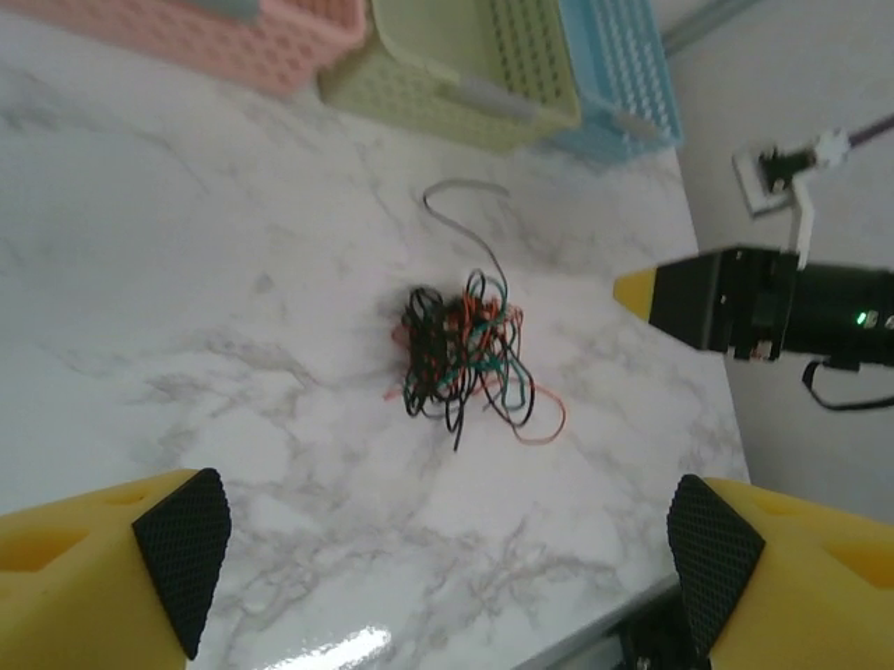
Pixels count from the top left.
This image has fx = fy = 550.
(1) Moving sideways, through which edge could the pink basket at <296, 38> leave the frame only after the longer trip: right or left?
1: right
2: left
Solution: 1
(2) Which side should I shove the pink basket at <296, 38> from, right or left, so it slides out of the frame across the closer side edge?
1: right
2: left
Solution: 1
